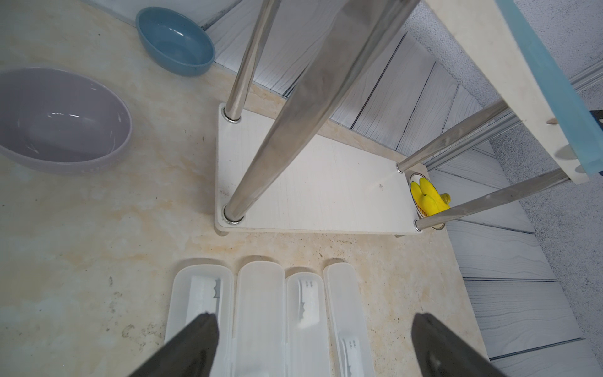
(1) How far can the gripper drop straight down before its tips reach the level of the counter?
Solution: 249 millimeters
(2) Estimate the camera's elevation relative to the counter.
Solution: 338 millimeters
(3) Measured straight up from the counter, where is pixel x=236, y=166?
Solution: 63 millimeters
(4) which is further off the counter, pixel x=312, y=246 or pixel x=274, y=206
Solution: Pixel x=274, y=206
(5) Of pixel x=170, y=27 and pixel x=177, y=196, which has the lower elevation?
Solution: Pixel x=177, y=196
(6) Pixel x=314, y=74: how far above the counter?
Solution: 274 millimeters
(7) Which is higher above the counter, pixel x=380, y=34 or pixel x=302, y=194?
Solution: Pixel x=380, y=34
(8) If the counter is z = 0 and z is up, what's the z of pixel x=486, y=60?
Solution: 333 millimeters
